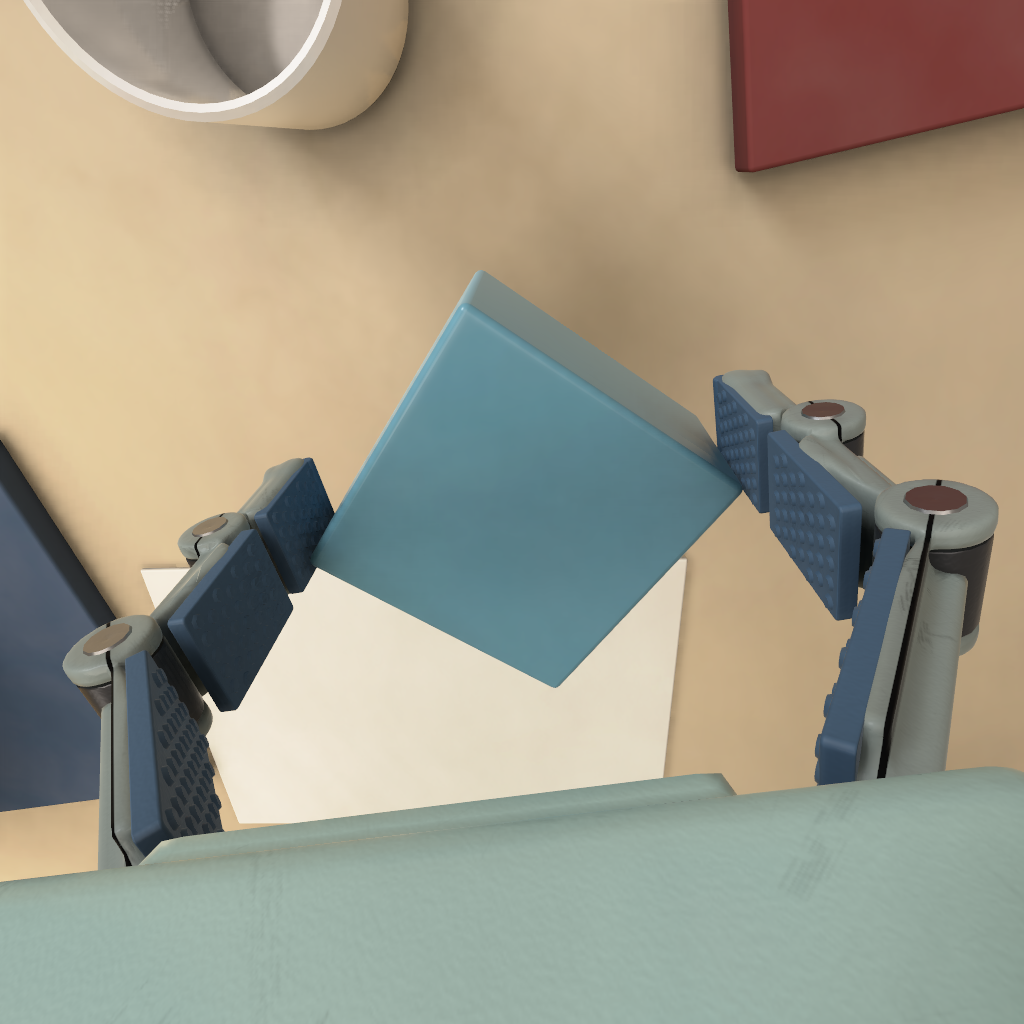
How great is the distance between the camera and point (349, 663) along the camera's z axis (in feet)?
1.237

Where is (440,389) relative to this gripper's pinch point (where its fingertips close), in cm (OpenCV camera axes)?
(-1.6, -1.7, -2.9)

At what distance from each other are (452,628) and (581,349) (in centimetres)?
8.3

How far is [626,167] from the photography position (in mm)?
251

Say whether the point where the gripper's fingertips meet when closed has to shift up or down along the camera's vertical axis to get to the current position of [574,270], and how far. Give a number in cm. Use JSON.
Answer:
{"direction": "up", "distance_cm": 9.3}

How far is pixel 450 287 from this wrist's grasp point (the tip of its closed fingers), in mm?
139

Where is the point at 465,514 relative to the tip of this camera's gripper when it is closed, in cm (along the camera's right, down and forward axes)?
(-1.2, 1.1, -1.4)

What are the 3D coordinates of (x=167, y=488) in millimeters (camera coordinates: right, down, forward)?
(-178, -12, 326)

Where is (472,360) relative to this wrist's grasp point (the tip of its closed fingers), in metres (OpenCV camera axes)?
(-0.009, -0.023, -0.032)

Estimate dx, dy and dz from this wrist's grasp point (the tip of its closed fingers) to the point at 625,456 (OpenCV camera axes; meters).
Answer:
(0.026, -0.003, -0.022)

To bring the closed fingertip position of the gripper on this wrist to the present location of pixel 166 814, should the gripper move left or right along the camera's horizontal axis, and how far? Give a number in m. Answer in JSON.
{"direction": "left", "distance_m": 0.044}

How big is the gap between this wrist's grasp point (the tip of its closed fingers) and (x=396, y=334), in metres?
0.144

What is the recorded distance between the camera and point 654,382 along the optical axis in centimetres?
29.3

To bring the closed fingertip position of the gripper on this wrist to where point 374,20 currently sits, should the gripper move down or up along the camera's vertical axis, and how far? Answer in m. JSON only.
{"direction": "up", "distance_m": 0.133}

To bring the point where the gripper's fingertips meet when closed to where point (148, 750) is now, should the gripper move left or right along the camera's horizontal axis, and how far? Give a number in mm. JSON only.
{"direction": "left", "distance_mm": 51}

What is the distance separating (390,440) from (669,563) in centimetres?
7.6

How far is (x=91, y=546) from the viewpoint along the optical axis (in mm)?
345

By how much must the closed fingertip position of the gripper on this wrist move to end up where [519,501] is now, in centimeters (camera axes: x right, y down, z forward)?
(0.2, 0.8, -1.6)

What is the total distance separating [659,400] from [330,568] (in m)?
0.100

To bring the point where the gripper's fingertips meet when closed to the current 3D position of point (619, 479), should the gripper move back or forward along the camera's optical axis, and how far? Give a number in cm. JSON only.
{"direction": "back", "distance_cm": 1.9}
